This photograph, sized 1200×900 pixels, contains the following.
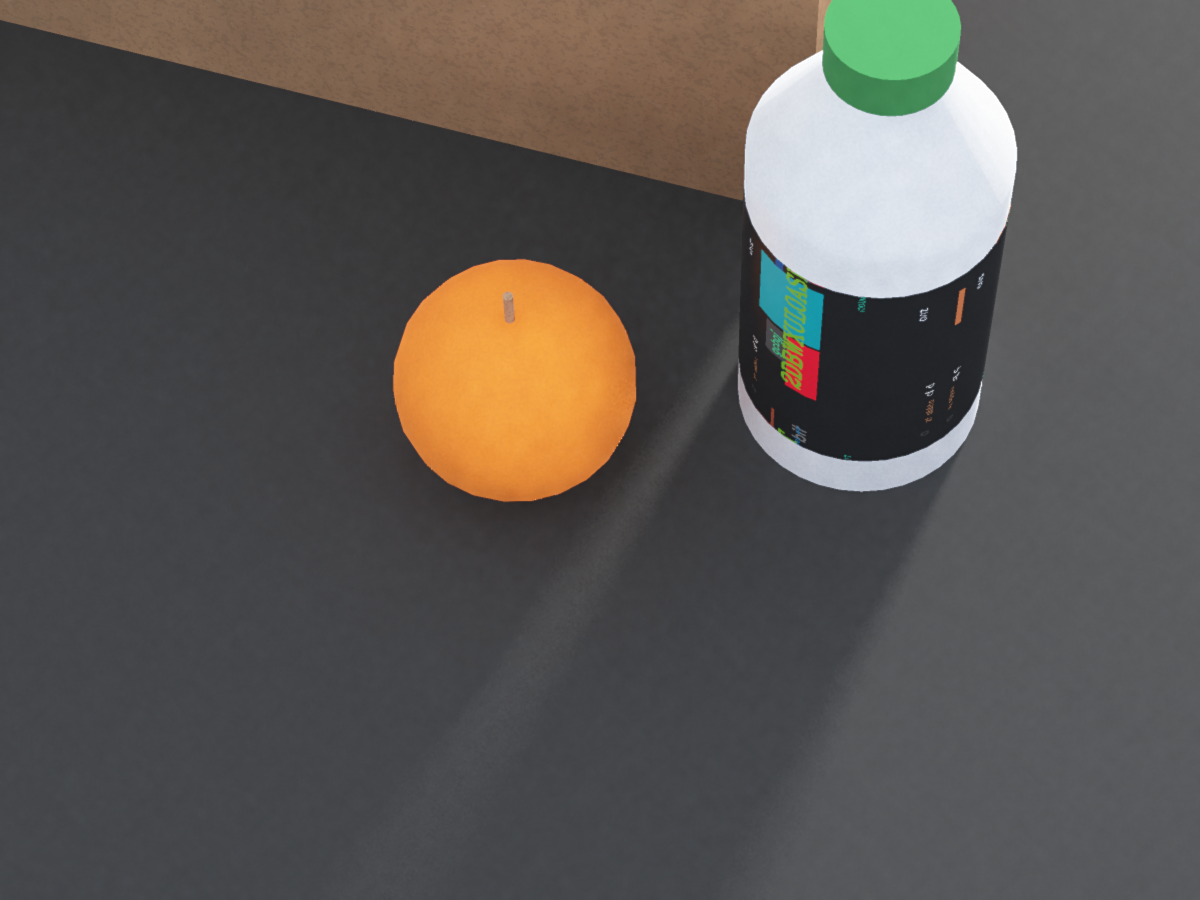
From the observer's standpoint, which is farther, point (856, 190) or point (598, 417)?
point (598, 417)

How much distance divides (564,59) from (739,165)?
5.6 centimetres

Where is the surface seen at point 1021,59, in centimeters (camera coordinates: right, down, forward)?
(11.8, -10.9, 85.4)

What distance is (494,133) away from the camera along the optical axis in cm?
84.1

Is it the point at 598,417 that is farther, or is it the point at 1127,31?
the point at 1127,31

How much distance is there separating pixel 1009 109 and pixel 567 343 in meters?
0.171

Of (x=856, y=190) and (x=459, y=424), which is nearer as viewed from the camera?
(x=856, y=190)

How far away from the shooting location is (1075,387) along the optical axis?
798 millimetres

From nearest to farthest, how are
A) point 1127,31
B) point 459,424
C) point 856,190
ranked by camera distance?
point 856,190
point 459,424
point 1127,31

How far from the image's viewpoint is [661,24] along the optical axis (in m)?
0.777

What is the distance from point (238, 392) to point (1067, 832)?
0.798ft

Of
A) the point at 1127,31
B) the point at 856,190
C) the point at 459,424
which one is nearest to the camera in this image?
the point at 856,190

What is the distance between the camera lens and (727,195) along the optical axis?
83.1cm

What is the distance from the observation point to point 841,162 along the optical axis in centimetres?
68.6

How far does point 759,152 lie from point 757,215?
0.015 metres

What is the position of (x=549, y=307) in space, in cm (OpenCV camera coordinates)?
(-1.2, -3.5, 74.8)

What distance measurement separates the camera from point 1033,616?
2.506 ft

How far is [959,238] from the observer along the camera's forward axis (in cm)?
69.6

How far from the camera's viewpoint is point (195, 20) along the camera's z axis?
0.840 metres

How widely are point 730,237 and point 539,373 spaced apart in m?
0.105

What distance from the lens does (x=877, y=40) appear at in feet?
2.197

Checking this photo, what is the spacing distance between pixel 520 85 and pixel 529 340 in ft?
0.340

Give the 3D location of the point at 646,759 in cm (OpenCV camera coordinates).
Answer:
(1.1, 7.5, 74.6)
